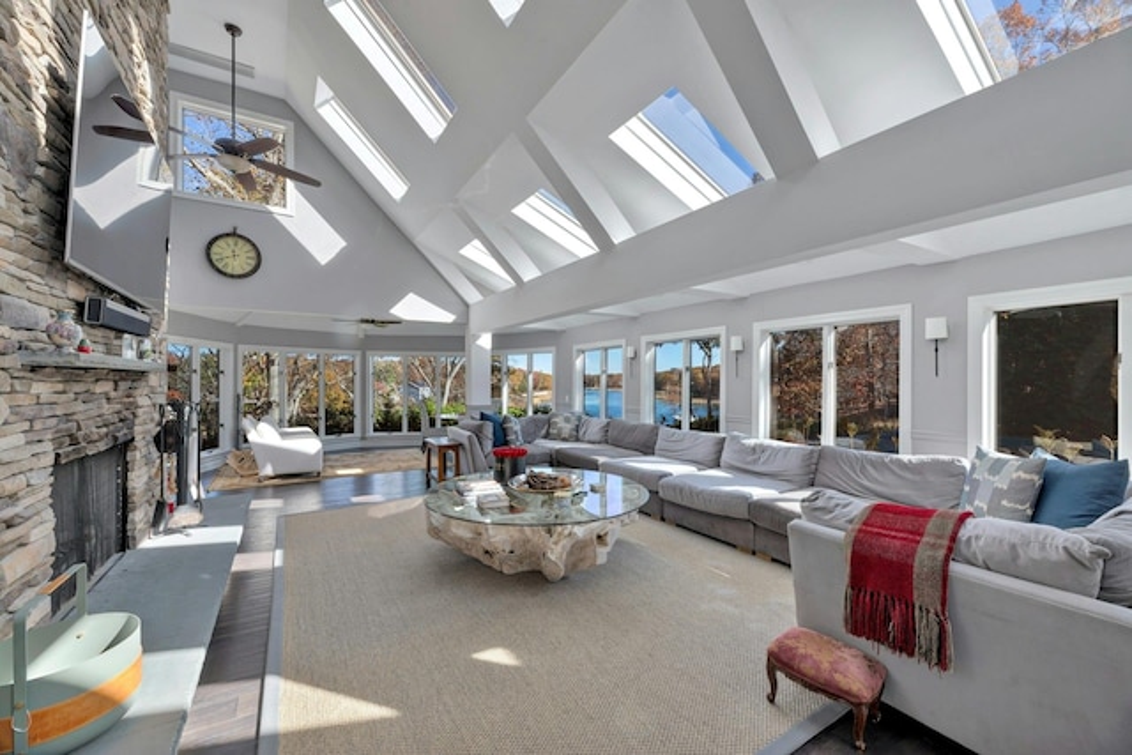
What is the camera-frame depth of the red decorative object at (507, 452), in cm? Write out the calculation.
Edges: (492, 452), (527, 452)
Physical size across the view: about 31.1 cm
Size in pixels = 527 - 492 = 35 px
Focal length: about 490 px
Depth = focal length * physical size / size in pixels = 490 * 31.1 / 35 = 435.4 cm
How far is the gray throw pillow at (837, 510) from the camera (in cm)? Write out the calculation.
Edges: (801, 517), (873, 502)
Physical size across the view: about 33.3 cm
Size in pixels = sqrt((873 - 801)^2 + (517 - 502)^2) = 74 px
Depth = focal length * physical size / size in pixels = 490 * 33.3 / 74 = 220.5 cm
